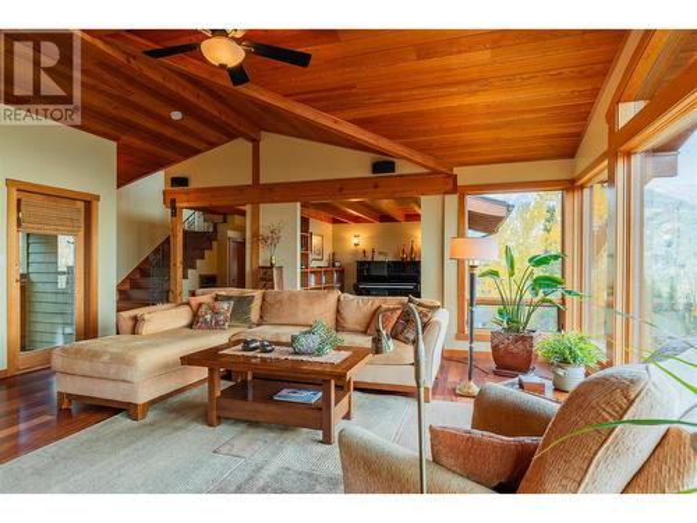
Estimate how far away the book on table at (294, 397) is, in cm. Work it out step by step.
Opposite edges: (273, 395), (321, 397)
Actual size ≈ 36.0 cm
Size in the image = √((321 − 273)² + (397 − 395)²) = 48 px
Focal length ≈ 380 px
Distance from the camera = focal length × actual size ÷ size in the image = 380 × 36.0 ÷ 48 = 285.0 cm
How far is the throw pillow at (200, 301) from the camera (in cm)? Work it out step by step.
Opposite edges: (191, 310), (213, 294)
Actual size ≈ 32.6 cm
Size in the image = √((213 − 191)² + (310 − 294)²) = 27 px
Distance from the camera = focal length × actual size ÷ size in the image = 380 × 32.6 ÷ 27 = 458.8 cm
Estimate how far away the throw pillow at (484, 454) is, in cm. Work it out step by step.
Opposite edges: (429, 438), (537, 450)
Actual size ≈ 32.5 cm
Size in the image = √((537 − 429)² + (450 − 438)²) = 109 px
Distance from the camera = focal length × actual size ÷ size in the image = 380 × 32.5 ÷ 109 = 113.3 cm
